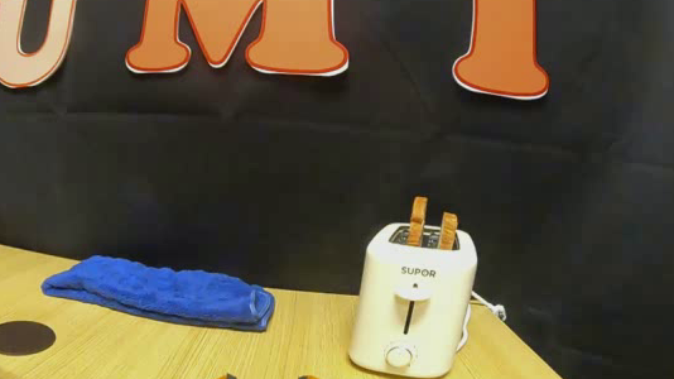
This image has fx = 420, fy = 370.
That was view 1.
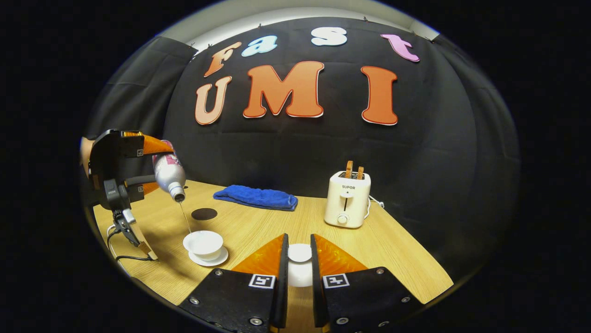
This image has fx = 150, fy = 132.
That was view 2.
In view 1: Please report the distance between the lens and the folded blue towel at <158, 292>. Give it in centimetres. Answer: 51.7 cm
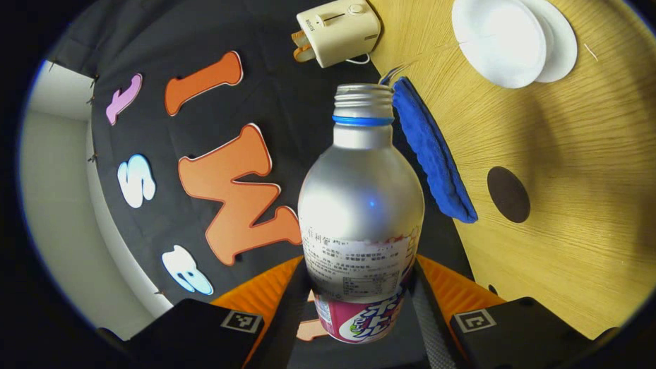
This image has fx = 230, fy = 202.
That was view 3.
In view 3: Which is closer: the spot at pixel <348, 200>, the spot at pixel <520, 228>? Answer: the spot at pixel <348, 200>
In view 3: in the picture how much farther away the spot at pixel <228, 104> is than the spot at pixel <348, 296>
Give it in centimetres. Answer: 45.5 cm
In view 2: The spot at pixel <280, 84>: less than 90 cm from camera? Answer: yep
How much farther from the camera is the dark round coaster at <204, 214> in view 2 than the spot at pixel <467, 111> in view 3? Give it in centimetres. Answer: 15.9 cm
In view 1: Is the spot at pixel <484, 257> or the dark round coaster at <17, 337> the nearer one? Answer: the dark round coaster at <17, 337>
